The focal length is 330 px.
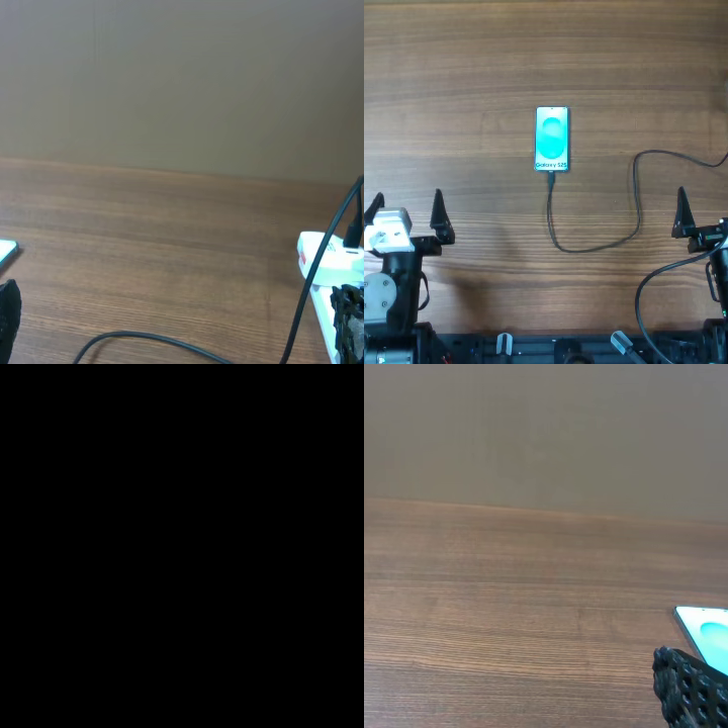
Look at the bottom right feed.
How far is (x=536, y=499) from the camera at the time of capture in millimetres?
626

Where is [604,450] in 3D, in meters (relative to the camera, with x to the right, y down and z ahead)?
(0.100, -0.168, 0.590)

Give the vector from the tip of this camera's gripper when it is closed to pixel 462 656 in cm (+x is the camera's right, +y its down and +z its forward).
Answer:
(-6.8, 7.2, 21.1)

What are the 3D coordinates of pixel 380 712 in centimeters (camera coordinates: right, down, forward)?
(-13.1, 13.2, 24.5)

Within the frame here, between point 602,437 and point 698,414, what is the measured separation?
0.158 metres

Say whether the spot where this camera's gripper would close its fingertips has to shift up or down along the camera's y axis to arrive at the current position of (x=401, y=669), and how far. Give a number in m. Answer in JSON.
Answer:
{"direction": "down", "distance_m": 0.078}

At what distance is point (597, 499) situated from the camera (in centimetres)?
63.6

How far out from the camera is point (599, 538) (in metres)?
0.557

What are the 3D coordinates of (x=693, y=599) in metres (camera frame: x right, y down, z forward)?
(0.187, 0.068, 0.440)

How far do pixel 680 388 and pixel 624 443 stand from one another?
11.6cm

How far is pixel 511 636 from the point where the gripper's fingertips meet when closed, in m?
0.251

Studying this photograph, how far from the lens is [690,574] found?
1.613 ft

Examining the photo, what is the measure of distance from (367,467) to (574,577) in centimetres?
43.1

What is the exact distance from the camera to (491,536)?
1.707 ft

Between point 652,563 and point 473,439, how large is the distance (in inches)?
14.14

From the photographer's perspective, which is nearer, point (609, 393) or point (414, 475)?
point (609, 393)

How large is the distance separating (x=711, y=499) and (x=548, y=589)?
16.19 inches

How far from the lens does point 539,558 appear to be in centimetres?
48.0

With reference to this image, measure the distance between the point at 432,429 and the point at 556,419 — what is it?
0.697 ft

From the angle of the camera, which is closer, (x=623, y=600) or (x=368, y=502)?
(x=623, y=600)

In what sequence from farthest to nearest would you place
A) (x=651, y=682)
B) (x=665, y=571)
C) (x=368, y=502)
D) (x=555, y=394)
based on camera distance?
(x=368, y=502), (x=555, y=394), (x=665, y=571), (x=651, y=682)

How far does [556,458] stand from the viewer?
0.591 m

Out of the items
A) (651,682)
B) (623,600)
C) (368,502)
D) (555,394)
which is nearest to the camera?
(651,682)

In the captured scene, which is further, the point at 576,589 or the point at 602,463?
the point at 602,463

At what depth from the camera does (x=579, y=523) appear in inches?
23.65

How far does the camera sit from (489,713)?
0.261 m

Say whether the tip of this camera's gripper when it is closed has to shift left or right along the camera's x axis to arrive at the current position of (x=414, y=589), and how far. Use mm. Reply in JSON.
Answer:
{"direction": "left", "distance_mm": 148}
